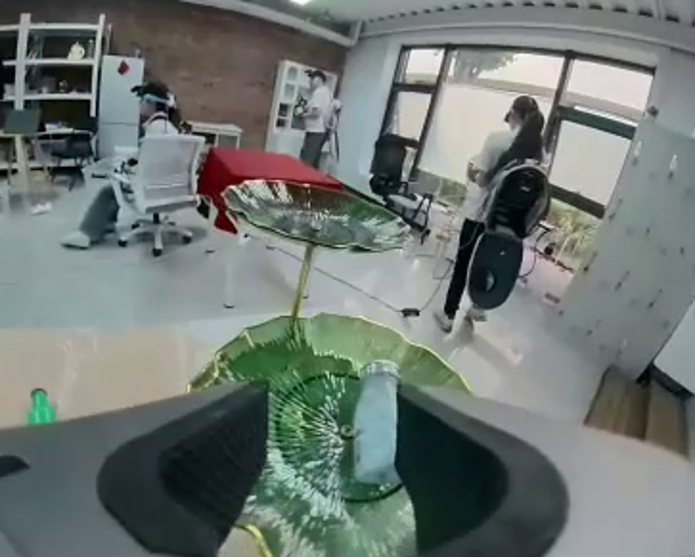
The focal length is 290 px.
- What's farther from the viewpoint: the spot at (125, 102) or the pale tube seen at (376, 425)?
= spot at (125, 102)
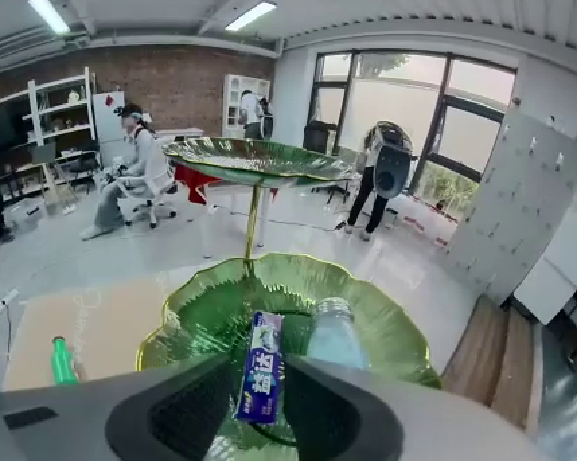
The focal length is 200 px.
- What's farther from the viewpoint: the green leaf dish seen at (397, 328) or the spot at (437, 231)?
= spot at (437, 231)
